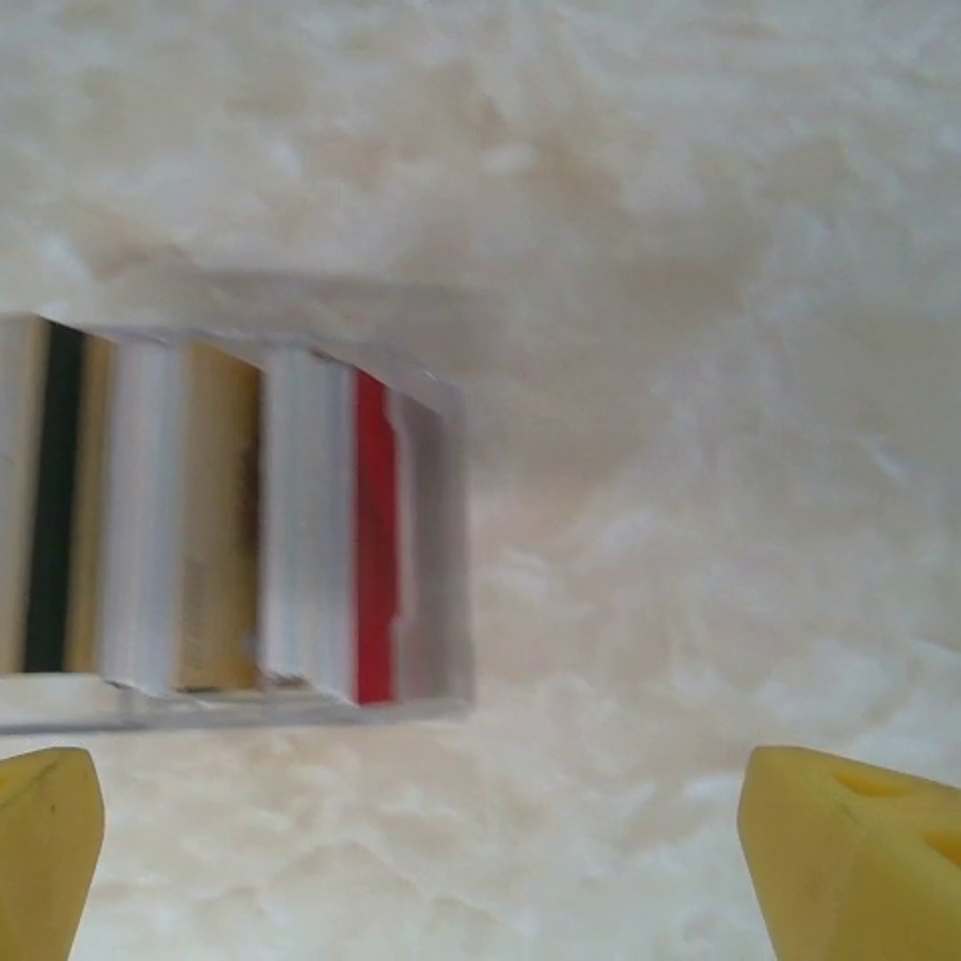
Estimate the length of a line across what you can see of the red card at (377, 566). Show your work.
Physical size ≈ 8.3 cm
Edge pixels: (377, 381), (377, 703)
Size in pixels = 703 - 381 = 322 px
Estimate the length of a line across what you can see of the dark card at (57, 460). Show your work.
Physical size ≈ 8.4 cm
Edge pixels: (43, 670), (66, 327)
Size in pixels = √((66 - 43)² + (670 - 327)²) = 344 px
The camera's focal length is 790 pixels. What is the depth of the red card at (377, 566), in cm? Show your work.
Depth = focal length · physical size / size in pixels = 790 · 8.3 / 322 = 20.4 cm
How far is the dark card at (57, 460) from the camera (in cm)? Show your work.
Depth = focal length · physical size / size in pixels = 790 · 8.4 / 344 = 19.3 cm
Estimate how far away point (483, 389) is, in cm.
26.1
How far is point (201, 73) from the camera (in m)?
0.292
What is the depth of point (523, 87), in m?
0.286
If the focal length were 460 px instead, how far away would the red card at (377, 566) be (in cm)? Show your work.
Depth = focal length · physical size / size in pixels = 460 · 8.3 / 322 = 11.9 cm
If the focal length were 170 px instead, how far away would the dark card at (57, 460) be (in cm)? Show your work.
Depth = focal length · physical size / size in pixels = 170 · 8.4 / 344 = 4.2 cm
